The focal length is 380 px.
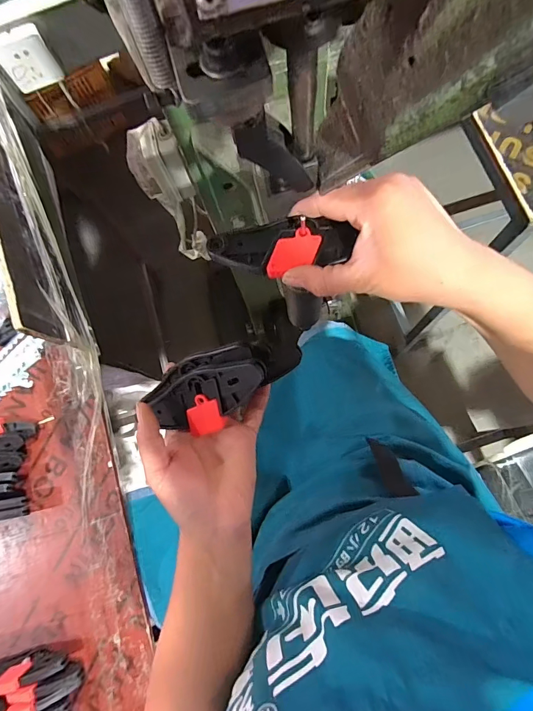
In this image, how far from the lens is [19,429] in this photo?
1.943 ft

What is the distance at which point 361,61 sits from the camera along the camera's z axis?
0.556ft

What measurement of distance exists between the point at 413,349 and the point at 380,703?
129.9cm

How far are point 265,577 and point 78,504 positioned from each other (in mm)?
322

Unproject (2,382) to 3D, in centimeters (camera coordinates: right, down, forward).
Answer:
(-42.7, 4.3, 61.9)

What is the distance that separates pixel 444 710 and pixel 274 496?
0.430m

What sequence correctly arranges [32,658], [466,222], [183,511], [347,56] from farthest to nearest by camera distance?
[466,222]
[32,658]
[183,511]
[347,56]

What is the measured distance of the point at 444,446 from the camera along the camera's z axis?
504 mm

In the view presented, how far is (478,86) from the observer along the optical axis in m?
0.137

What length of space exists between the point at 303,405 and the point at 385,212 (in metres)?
0.463

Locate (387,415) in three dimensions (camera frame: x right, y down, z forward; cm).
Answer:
(17.2, 8.5, 54.5)

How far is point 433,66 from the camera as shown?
144 millimetres

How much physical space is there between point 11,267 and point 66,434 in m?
0.254

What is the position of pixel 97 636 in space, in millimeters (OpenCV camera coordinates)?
(-226, 377, 513)

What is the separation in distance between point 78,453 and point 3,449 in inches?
4.24

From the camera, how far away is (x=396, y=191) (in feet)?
0.787

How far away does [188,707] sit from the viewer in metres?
0.300

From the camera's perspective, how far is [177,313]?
58.09 inches

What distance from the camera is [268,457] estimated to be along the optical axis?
65.0 centimetres

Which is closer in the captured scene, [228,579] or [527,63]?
[527,63]

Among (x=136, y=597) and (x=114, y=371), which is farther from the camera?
(x=114, y=371)

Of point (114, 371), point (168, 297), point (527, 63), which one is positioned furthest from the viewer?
point (168, 297)
